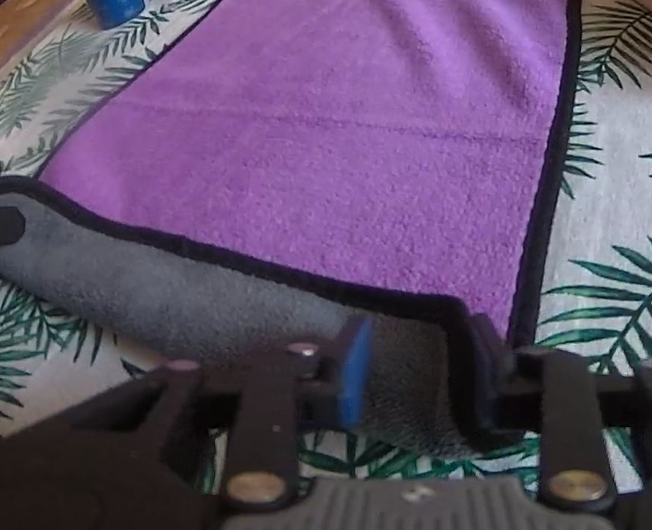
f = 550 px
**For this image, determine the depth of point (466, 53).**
Around 265 millimeters.

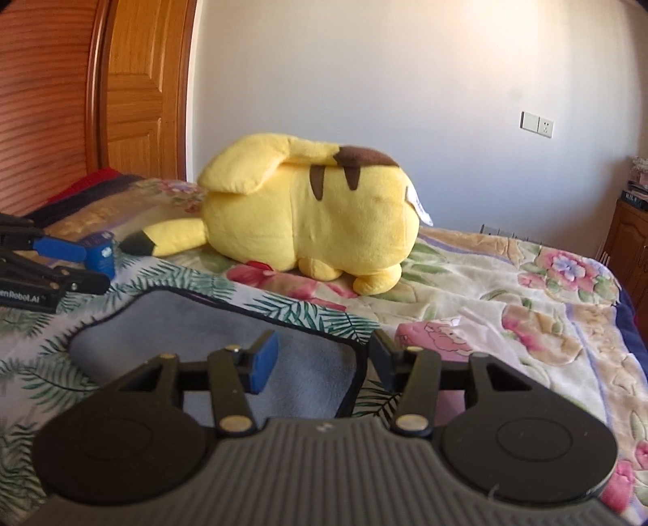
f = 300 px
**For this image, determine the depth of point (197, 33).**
Around 1277 millimeters.

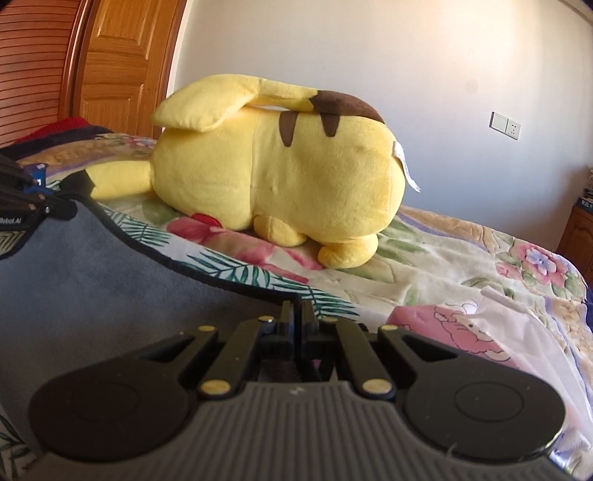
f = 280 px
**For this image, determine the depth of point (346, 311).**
Around 224 millimeters.

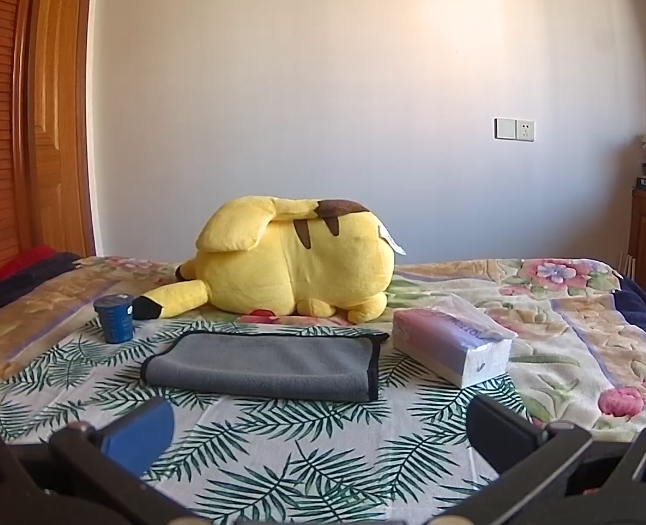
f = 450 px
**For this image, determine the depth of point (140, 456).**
Around 95 millimeters.

